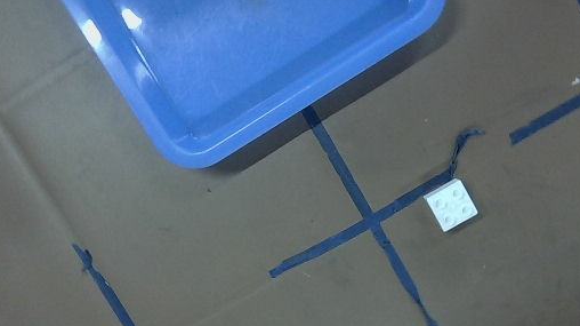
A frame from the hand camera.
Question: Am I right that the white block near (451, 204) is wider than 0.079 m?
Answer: No.

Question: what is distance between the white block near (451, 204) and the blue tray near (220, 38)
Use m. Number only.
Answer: 0.238

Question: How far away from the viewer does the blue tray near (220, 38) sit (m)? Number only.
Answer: 0.448

